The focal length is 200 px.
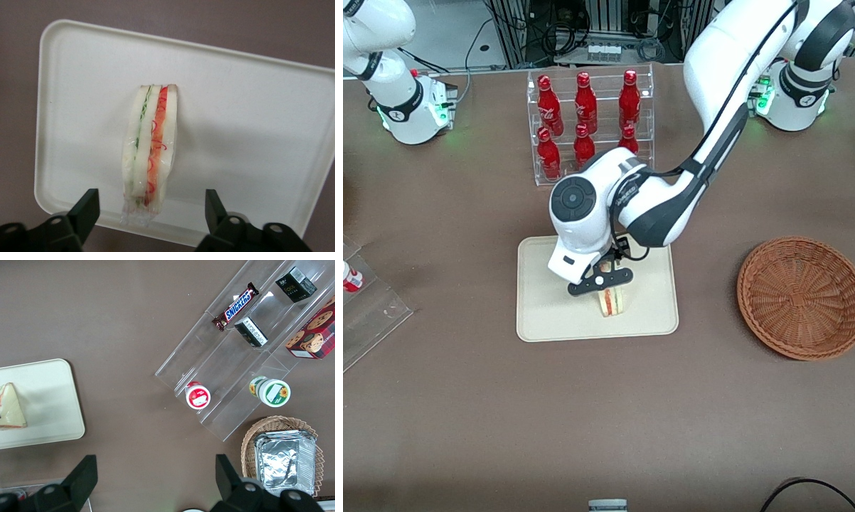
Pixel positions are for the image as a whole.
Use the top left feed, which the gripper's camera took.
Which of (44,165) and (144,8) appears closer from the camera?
(144,8)

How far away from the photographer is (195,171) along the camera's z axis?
274 mm

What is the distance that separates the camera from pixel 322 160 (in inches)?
10.08

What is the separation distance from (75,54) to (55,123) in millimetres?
97

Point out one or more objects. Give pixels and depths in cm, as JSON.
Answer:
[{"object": "sandwich", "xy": [152, 152], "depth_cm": 18.8}, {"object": "cream tray", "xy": [250, 120], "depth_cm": 25.4}]

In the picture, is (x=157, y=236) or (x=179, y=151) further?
(x=157, y=236)

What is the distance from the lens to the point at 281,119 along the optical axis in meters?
0.250

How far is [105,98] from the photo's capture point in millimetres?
264

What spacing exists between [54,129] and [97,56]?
11.8 centimetres

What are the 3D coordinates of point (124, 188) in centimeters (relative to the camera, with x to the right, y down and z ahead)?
(-4.2, 5.7, 19.2)

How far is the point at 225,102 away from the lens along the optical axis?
0.252m

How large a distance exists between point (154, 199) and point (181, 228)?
0.449 ft

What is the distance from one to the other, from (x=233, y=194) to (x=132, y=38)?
9.47 inches

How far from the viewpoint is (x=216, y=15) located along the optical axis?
233 mm

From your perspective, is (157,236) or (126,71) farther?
(157,236)

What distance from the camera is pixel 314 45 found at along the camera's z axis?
0.756 feet

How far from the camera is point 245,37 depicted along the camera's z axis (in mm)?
235

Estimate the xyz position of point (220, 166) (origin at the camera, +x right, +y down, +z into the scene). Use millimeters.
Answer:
(68, 50, 270)
